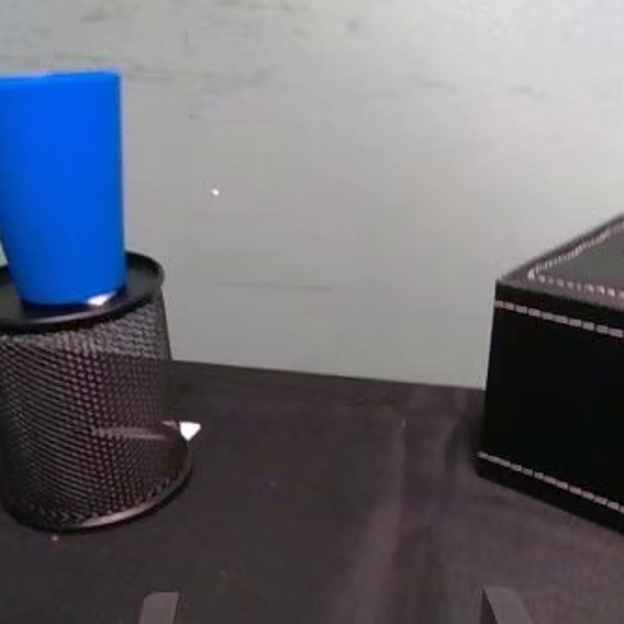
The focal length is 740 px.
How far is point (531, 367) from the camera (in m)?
0.30
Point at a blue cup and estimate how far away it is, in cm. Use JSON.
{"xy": [40, 131], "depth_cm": 25.2}
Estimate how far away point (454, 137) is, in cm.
60.1
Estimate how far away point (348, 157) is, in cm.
63.7
